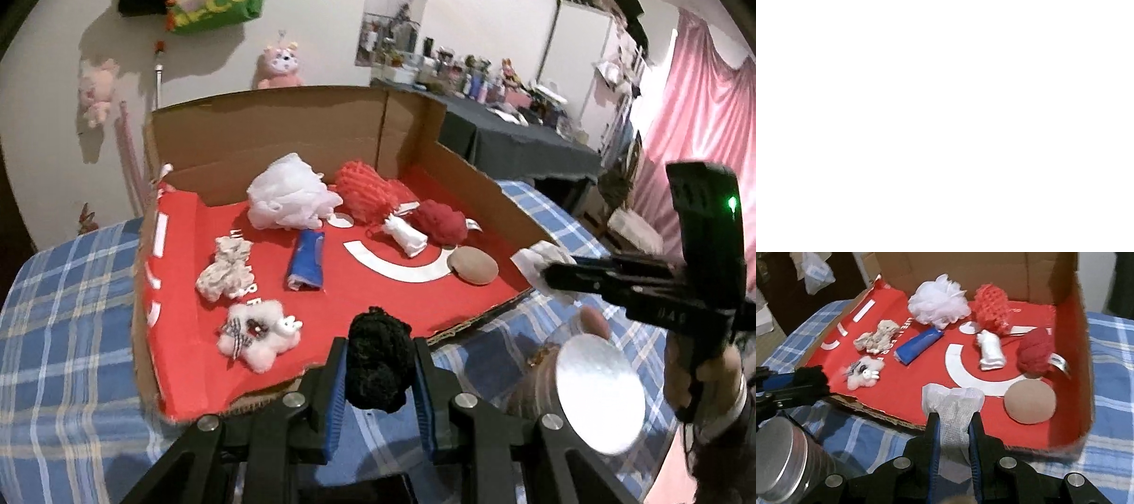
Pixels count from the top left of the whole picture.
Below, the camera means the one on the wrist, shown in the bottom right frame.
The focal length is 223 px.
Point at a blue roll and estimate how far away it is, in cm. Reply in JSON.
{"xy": [918, 346], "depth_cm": 30.5}
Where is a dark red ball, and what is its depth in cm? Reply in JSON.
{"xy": [1036, 351], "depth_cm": 22.8}
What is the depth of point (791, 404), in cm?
14.9
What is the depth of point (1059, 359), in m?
0.215
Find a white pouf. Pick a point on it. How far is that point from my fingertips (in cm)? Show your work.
Where the fingertips would meet: pixel (954, 423), depth: about 12.9 cm
White pouf: pixel (938, 301), depth: about 30.7 cm
Ahead = object depth - fingertip depth = 30.7 - 12.9 = 17.8 cm
Right of the fingertips: about -2.1 cm
Down from the fingertips: about -12.3 cm
Straight-line distance = sqrt(ahead^2 + right^2 + down^2) = sqrt(17.8^2 + (-2.1)^2 + (-12.3)^2) = 21.7 cm
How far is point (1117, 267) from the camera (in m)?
0.869
